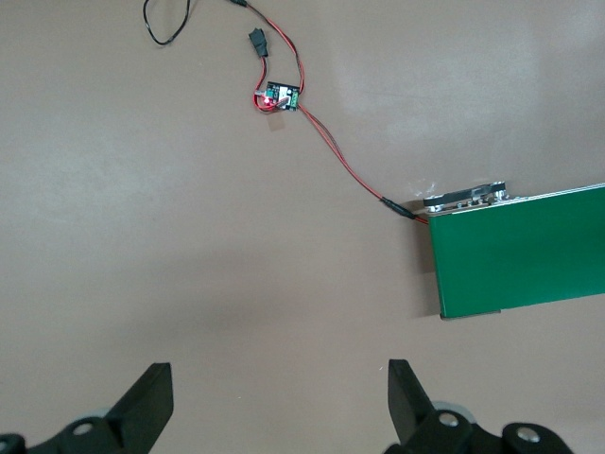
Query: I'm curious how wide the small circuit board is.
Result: 0.03 meters.
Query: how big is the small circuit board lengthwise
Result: 0.05 meters.
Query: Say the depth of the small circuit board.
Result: 0.54 meters.
